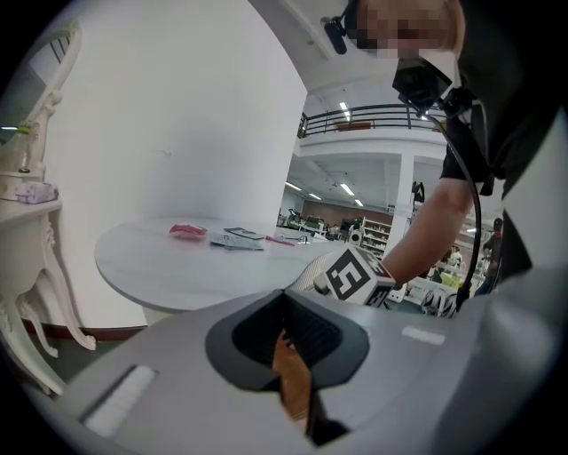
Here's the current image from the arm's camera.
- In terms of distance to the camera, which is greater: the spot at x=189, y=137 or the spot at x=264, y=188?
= spot at x=264, y=188
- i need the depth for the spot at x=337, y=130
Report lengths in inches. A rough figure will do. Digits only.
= 106
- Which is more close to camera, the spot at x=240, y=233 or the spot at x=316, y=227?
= spot at x=240, y=233
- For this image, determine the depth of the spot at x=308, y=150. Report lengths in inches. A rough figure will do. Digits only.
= 112
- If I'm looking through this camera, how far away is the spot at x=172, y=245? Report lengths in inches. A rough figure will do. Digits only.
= 10
